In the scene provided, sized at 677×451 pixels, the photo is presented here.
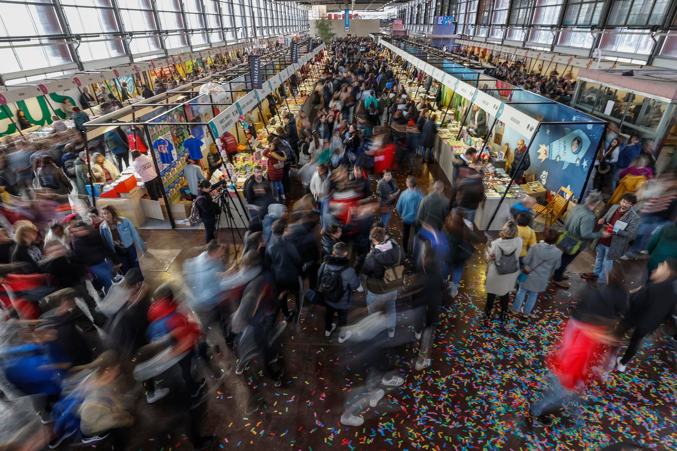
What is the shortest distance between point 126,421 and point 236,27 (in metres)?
44.6

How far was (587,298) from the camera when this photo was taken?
3.08 meters

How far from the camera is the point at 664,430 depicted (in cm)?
351

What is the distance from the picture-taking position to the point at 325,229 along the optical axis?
5.00 metres

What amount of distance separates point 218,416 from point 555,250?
14.5 ft

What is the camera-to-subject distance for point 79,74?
13938 millimetres

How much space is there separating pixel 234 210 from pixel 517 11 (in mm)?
29794

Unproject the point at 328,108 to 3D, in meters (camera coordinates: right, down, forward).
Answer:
(-0.38, -4.24, 12.25)

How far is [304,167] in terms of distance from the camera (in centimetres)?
679

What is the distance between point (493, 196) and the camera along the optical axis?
22.7ft

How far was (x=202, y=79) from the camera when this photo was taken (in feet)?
44.9

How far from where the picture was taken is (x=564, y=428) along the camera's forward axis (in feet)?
11.7

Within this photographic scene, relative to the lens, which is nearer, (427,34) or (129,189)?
(129,189)

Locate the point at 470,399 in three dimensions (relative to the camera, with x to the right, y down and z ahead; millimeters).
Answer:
(1516, 1994, 3865)

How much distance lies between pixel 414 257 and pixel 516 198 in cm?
341

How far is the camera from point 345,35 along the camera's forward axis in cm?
5641

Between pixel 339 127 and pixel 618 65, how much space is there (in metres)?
15.2

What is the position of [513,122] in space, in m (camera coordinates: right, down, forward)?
(3.50, -2.07, 6.76)

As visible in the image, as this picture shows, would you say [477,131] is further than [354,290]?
Yes

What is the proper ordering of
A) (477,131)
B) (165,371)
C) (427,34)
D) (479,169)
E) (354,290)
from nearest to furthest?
(165,371) < (354,290) < (479,169) < (477,131) < (427,34)

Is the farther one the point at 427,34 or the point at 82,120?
the point at 427,34

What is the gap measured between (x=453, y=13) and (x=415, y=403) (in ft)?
162

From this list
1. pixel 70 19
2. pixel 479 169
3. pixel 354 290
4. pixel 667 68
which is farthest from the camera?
pixel 70 19
